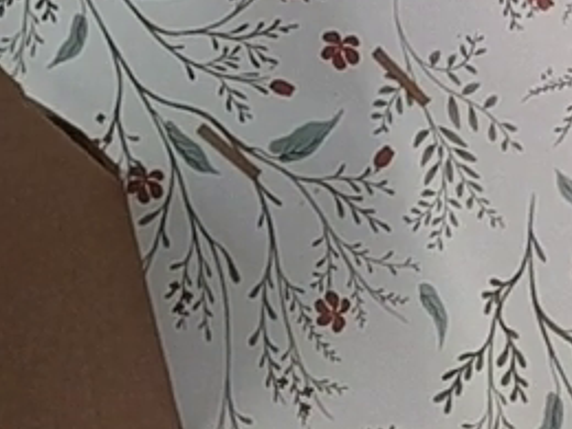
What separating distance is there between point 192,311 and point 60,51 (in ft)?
0.41

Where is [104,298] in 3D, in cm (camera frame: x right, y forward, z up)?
(-5.3, 21.5, -2.5)

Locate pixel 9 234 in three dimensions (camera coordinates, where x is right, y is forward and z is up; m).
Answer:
(-0.057, 0.150, -0.005)

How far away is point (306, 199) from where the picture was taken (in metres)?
0.29

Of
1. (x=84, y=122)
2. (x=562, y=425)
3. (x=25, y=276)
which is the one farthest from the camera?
(x=84, y=122)

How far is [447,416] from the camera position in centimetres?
27.5

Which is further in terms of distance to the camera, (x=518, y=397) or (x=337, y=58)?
(x=337, y=58)

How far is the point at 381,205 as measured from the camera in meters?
0.29

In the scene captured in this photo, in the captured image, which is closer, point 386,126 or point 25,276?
point 25,276

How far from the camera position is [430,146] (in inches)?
11.59

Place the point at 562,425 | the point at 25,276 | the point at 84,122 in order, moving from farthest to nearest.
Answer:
1. the point at 84,122
2. the point at 562,425
3. the point at 25,276

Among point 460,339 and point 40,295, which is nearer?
point 40,295

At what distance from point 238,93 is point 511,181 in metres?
0.12

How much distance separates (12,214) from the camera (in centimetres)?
15.4

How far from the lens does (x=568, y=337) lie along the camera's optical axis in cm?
28.0

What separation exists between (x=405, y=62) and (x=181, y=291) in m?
0.13

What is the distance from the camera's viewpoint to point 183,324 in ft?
0.92

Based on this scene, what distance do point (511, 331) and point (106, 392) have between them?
160 millimetres

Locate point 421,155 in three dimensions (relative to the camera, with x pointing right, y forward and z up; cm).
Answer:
(5.4, 29.4, 2.3)

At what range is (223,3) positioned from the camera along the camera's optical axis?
0.31 m

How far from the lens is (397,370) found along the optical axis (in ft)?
0.91

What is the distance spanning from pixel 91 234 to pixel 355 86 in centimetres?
13.1

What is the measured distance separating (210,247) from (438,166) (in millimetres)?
95
